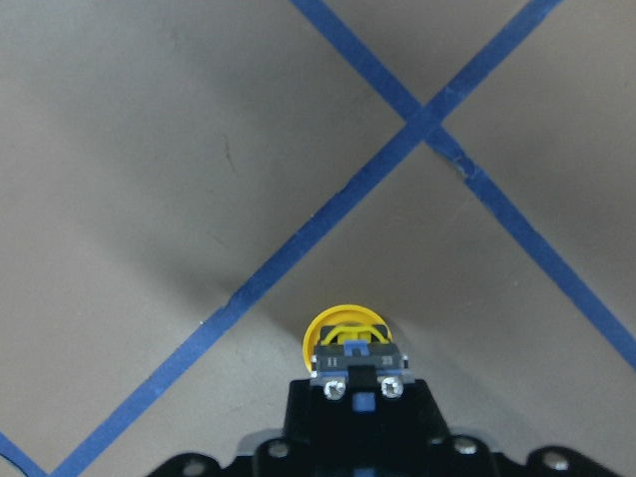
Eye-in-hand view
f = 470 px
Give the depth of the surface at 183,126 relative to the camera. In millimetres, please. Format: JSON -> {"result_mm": 202}
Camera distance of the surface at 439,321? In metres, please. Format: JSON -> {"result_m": 0.211}
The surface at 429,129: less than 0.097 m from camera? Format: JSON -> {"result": false}
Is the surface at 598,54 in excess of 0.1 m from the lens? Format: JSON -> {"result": true}
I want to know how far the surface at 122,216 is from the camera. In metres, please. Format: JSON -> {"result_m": 0.208}
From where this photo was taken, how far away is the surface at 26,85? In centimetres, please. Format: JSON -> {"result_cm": 20.1}
